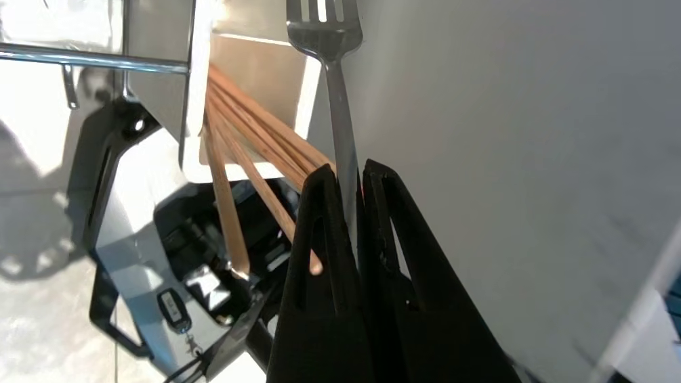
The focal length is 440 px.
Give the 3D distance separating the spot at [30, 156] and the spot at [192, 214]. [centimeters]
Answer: They're about 31.3 centimeters apart.
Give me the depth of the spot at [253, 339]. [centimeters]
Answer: I'd say 44.8 centimeters.
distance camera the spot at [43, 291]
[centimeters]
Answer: Close to 79.4 centimeters.
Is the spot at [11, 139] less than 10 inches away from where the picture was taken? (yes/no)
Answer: No
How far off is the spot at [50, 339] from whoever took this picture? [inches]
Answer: About 32.9 inches.
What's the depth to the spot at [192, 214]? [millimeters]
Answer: The depth is 643 millimeters.
